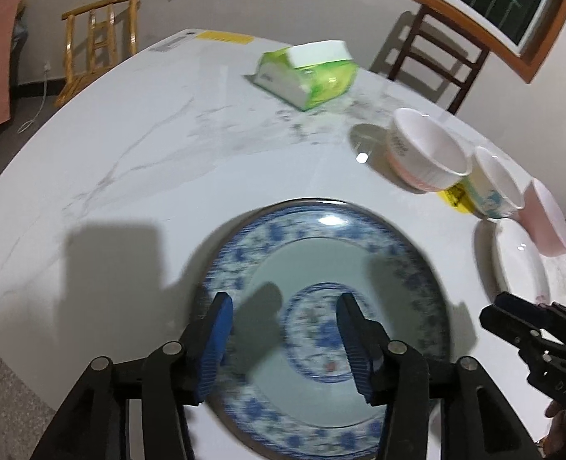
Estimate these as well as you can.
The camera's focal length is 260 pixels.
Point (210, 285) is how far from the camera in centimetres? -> About 15.9 centimeters.
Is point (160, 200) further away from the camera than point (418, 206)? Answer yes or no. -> No.
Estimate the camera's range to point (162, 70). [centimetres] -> About 33.2 centimeters.
